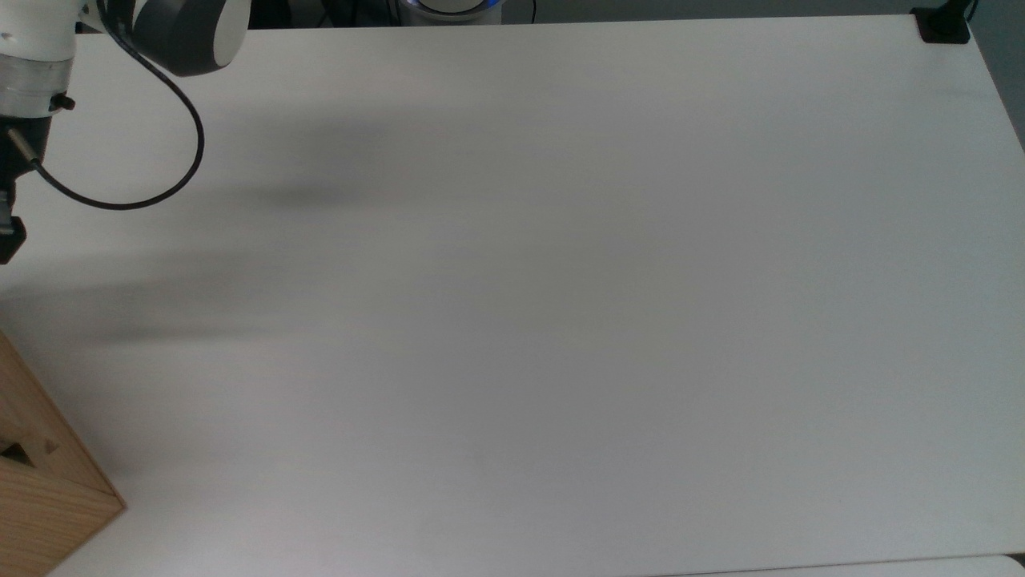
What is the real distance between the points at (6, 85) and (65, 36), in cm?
5.4
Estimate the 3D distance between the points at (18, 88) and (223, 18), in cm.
15.5
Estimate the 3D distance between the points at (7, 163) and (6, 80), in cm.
7.1
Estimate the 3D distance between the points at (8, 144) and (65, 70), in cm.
7.1
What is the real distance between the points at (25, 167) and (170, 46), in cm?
15.0
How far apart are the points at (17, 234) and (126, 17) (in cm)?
19.1
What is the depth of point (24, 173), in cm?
56.7
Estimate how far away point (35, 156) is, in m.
0.568
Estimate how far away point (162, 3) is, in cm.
55.0
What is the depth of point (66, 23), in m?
0.522
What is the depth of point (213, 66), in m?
0.599
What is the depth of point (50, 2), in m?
0.496
